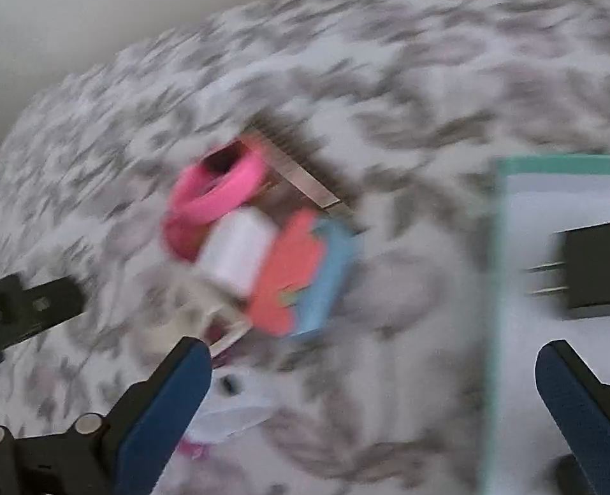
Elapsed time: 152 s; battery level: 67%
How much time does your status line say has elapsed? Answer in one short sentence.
The elapsed time is 152 seconds.
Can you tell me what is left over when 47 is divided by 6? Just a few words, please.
A remainder of 5
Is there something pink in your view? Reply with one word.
Yes
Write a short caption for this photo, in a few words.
Colourful items on a patterned cloth
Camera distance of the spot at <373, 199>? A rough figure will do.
0.23 meters, roughly.
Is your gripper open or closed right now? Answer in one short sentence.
My gripper is open.
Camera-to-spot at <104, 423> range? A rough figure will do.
I'd estimate 0.07 meters.
